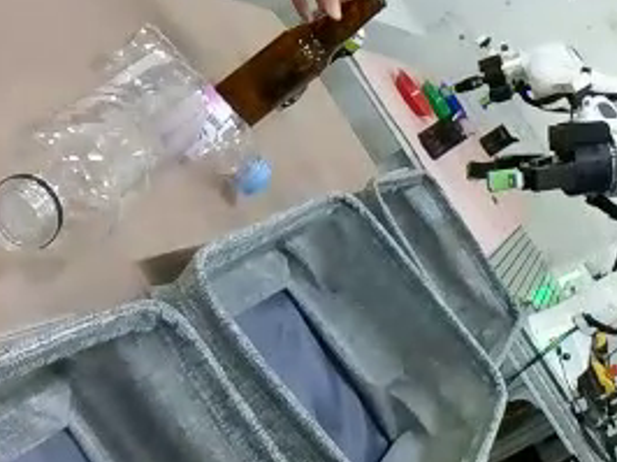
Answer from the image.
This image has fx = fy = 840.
What's the z-distance of the surface at (110,177) from the camera? Roughly is fine. Tell me briefly.
Around 589 mm.
Say which is nearer to the lens: the surface at (390,87) or the surface at (112,233). Tell me briefly.
The surface at (112,233) is the nearer one.
Distance from the surface at (274,268) to the surface at (112,233)? Roughly is fine. Tell me briefly.
Close to 172 mm.
